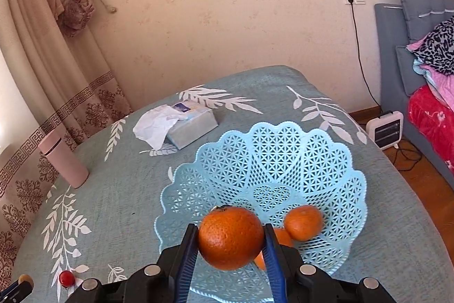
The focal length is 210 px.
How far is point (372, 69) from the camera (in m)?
1.098
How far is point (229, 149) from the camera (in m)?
0.286
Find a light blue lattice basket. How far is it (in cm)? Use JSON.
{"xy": [269, 170], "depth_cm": 27.7}
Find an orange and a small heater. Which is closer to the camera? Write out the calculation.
Orange: at (231, 235), depth ≈ 10.6 cm
Small heater: at (385, 128), depth ≈ 99.7 cm
Compare the depths: 10.6 < 99.7
Closer: orange
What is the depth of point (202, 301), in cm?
19.1
